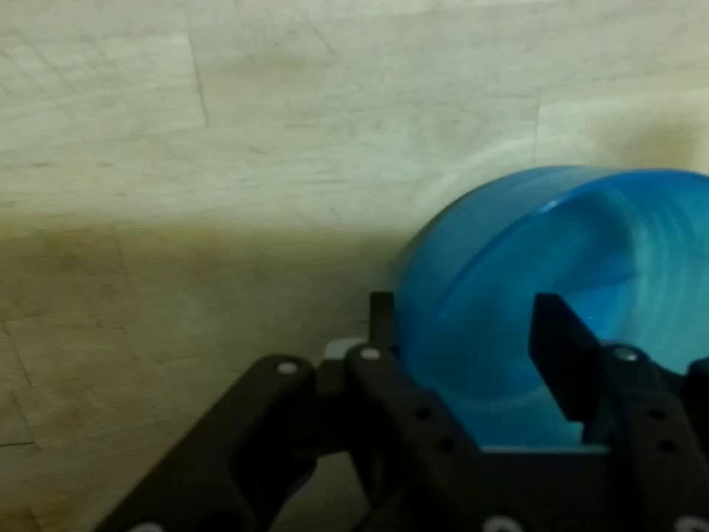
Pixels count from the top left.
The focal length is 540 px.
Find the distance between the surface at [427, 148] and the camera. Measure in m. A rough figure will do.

Roughly 0.16 m.

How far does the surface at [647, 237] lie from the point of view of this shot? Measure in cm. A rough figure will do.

Roughly 17 cm.

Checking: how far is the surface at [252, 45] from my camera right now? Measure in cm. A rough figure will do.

Roughly 14 cm.

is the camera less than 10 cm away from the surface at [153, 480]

Yes.

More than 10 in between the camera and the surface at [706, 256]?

No.

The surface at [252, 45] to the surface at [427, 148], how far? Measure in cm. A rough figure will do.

Roughly 6 cm.

